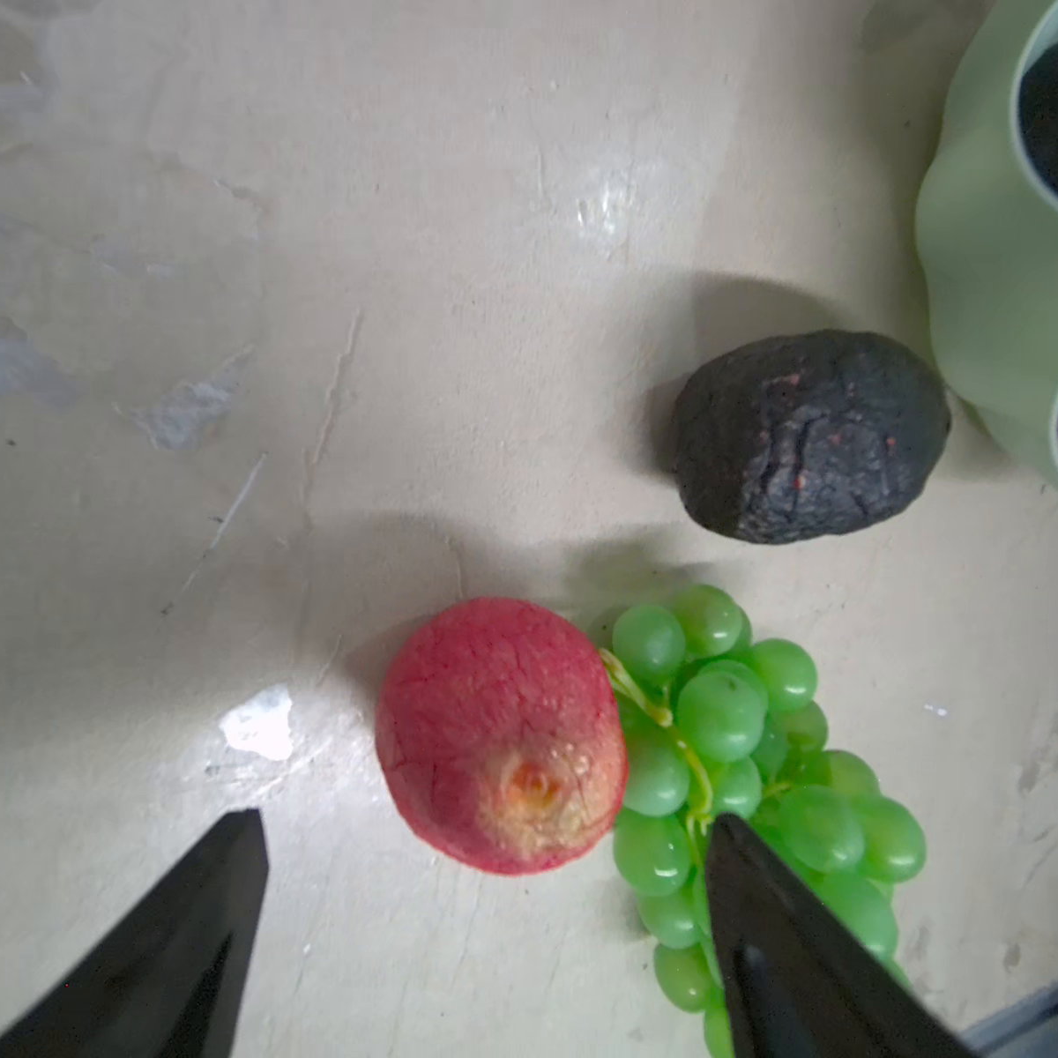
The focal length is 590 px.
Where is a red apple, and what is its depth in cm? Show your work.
Location: (498, 711)
Edges: (385, 776), (614, 699)
Apparent size = sqrt((614 - 385)^2 + (776 - 699)^2) = 242 px
Actual size ≈ 5.0 cm
Distance = focal length * actual size / apparent size = 590 * 5.0 / 242 = 12.2 cm
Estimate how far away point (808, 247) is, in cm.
19.4
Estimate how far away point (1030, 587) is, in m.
0.253
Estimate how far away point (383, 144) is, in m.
0.143
